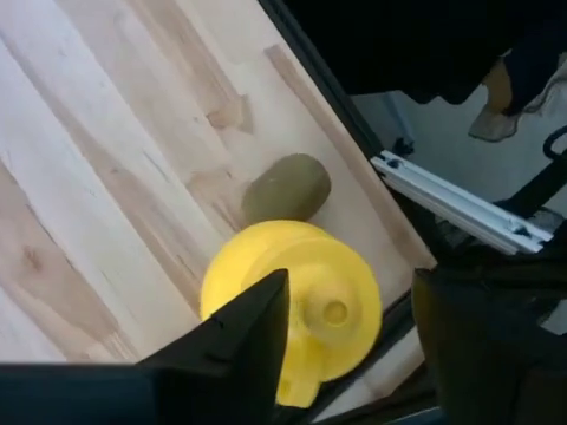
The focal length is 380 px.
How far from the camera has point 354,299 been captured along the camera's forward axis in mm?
116

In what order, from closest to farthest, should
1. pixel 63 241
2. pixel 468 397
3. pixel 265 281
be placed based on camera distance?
pixel 468 397 < pixel 265 281 < pixel 63 241

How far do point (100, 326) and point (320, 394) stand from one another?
0.529ft

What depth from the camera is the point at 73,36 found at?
11.77 inches

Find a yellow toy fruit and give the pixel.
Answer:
(295, 295)

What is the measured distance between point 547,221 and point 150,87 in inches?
14.32

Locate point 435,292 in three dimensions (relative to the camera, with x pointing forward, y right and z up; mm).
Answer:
(88, 36, -19)

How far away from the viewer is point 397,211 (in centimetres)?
32.6

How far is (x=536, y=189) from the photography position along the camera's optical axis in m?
0.352

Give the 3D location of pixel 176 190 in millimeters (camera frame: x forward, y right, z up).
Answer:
(294, -79, 16)

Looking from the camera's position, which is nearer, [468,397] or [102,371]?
[102,371]

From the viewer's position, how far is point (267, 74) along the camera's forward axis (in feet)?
1.064

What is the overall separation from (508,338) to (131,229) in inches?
10.41

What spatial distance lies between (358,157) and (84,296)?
0.761 ft

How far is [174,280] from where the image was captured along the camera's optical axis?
282mm

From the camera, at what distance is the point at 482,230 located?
0.257m

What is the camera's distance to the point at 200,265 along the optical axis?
28.7 centimetres

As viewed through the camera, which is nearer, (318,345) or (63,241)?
(318,345)
